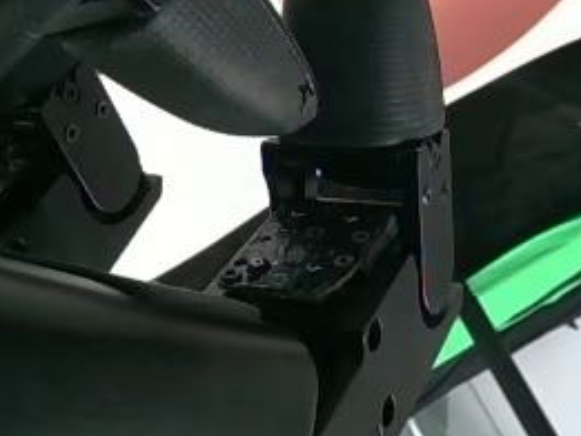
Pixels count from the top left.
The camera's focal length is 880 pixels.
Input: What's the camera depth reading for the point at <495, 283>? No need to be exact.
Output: ~960 mm
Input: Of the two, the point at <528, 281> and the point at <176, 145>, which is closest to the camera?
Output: the point at <176, 145>
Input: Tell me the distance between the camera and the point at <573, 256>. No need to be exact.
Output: ~993 mm
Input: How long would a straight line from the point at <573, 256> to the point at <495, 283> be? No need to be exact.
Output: ~107 mm
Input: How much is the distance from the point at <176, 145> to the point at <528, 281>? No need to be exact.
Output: ~669 mm
